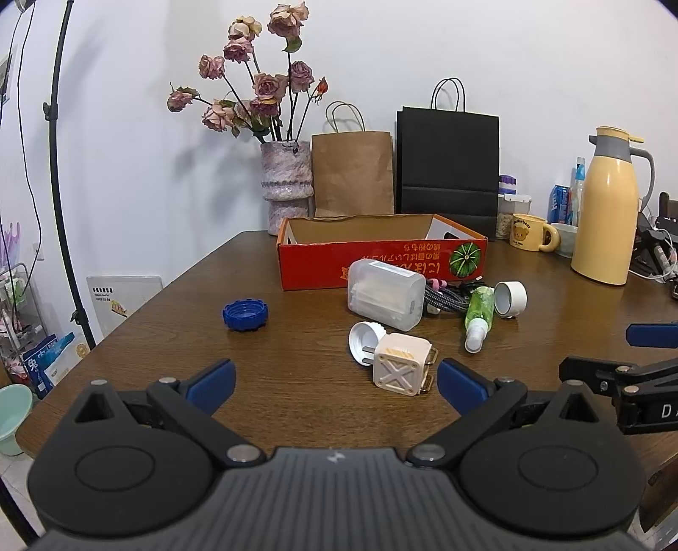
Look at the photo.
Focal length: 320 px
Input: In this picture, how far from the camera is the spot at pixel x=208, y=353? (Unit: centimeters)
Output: 31.7 centimeters.
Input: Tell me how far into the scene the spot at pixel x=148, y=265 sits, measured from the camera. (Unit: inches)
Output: 39.2 inches.
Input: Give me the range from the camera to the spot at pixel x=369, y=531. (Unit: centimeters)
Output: 3.6 centimeters.
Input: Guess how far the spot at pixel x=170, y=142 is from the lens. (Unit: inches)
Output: 32.9 inches.
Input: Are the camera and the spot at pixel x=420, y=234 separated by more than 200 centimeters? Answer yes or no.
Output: No.
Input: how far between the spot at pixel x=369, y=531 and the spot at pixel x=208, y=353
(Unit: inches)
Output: 12.5 inches.
